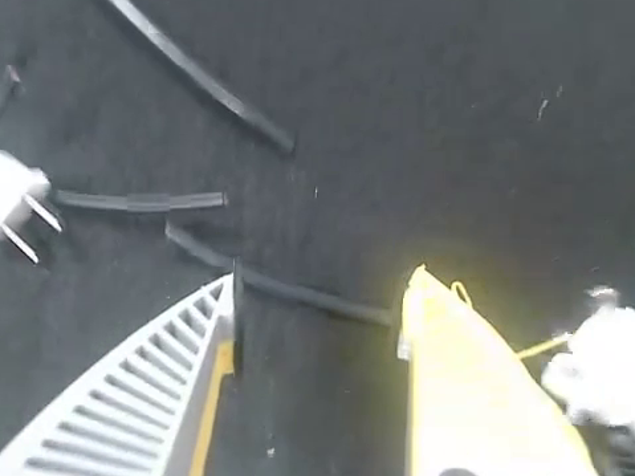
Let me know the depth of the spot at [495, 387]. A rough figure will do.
roughly 9 centimetres

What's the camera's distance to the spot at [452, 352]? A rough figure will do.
roughly 10 centimetres

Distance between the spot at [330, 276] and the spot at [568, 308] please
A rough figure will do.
roughly 8 centimetres

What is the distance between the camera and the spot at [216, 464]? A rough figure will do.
roughly 18 centimetres

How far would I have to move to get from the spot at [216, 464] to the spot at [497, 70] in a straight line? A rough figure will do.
roughly 17 centimetres

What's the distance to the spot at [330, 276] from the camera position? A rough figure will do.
roughly 20 centimetres

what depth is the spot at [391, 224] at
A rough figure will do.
roughly 21 centimetres

